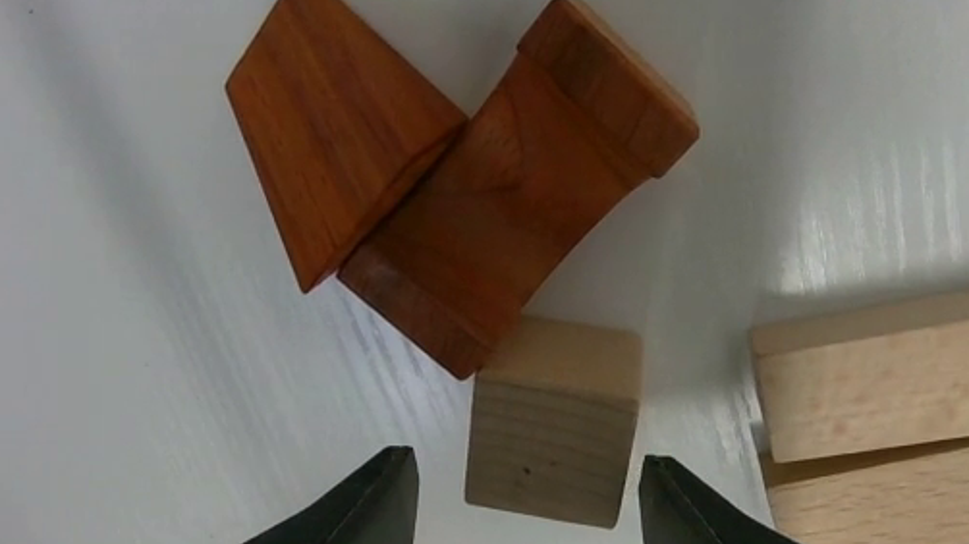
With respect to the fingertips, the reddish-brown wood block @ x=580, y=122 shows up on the right side of the frame.
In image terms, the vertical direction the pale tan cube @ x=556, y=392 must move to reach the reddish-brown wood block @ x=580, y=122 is up.
